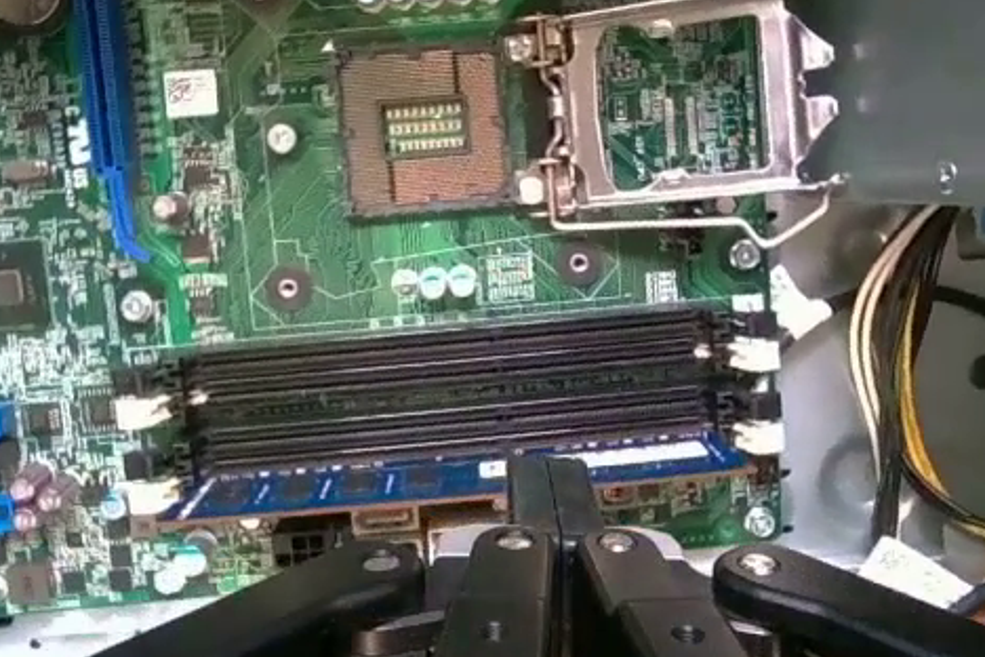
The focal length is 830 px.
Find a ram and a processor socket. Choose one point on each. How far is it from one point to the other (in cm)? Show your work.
Ram: at (342, 483), depth ≈ 20.0 cm
Processor socket: at (426, 129), depth ≈ 21.1 cm
Offset in the image plane ≈ 8.9 cm
Depth offset = 21.1 − 20.0 = 1.1 cm
Distance = √(offset in the image plane² + depth offset²) = √(8.9² + 1.1²) = 9.0 cm
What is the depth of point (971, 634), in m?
0.09
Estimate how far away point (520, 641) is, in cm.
8.8
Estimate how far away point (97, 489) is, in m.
0.21
